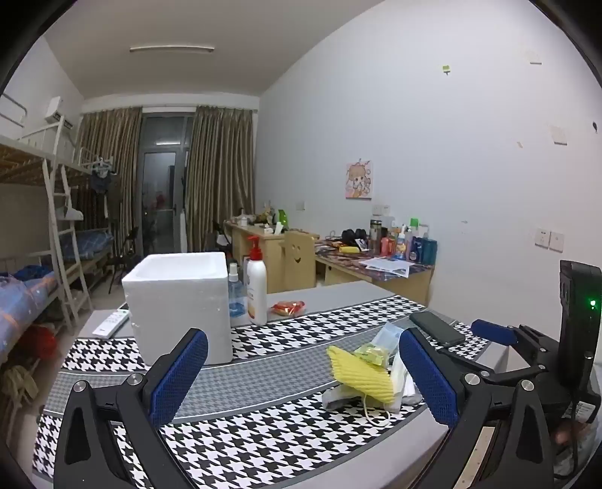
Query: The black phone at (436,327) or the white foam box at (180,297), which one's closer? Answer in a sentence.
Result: It looks like the white foam box is nearer.
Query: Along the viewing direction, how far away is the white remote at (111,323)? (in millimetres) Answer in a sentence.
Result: The white remote at (111,323) sits about 373 millimeters away.
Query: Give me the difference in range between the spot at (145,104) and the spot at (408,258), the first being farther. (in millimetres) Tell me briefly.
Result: Estimated 1219 millimeters.
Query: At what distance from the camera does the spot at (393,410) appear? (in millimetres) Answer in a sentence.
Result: The spot at (393,410) sits about 256 millimeters away.
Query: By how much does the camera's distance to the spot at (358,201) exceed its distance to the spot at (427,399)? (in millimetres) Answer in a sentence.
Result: I'd say 1687 millimeters.
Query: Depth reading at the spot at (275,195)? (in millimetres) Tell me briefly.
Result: Around 3111 millimeters.
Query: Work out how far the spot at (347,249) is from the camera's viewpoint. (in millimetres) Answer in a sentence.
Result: I'd estimate 1382 millimeters.
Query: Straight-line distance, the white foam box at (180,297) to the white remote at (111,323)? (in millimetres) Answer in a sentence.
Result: I'd say 272 millimeters.
